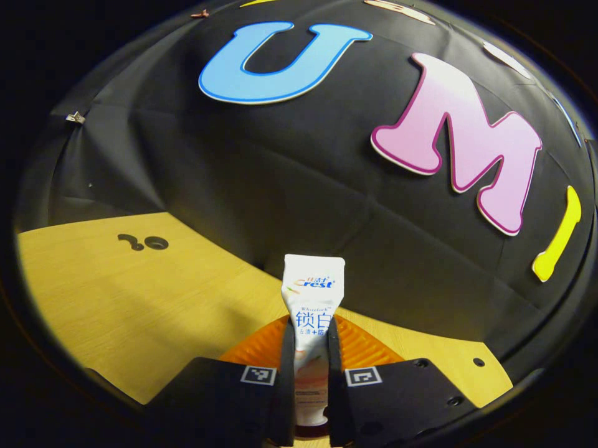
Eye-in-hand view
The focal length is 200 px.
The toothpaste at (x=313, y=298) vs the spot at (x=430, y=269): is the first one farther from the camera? No.
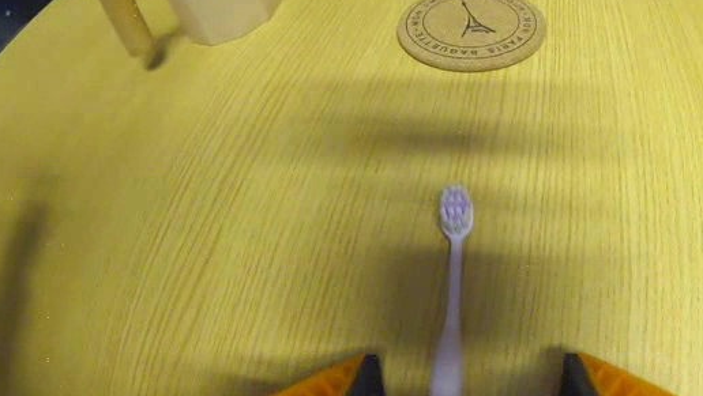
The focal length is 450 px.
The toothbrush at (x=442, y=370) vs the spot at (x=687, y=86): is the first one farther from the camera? No.
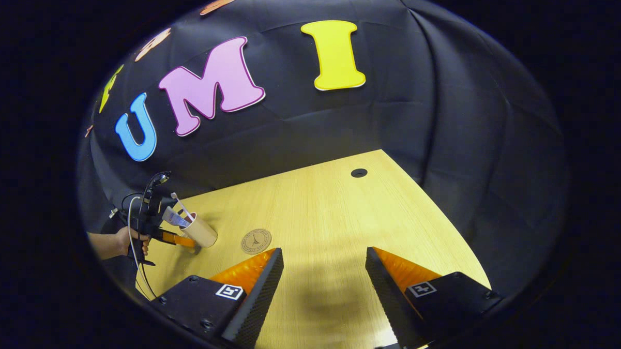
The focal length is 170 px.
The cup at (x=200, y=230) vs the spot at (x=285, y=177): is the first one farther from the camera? No.
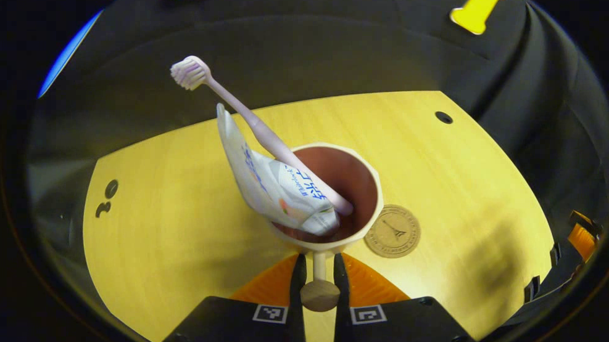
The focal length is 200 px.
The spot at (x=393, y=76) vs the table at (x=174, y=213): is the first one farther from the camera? Yes.
